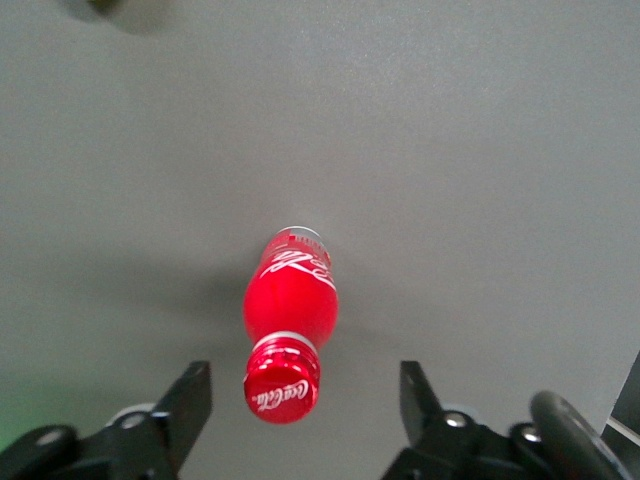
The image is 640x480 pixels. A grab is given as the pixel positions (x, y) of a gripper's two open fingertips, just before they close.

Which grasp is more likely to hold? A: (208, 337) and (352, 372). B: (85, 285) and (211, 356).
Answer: A

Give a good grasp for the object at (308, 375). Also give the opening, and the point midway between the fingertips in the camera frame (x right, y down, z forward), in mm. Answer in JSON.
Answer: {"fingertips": [[225, 344], [344, 348]], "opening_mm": 47, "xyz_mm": [-15, 42, 152]}

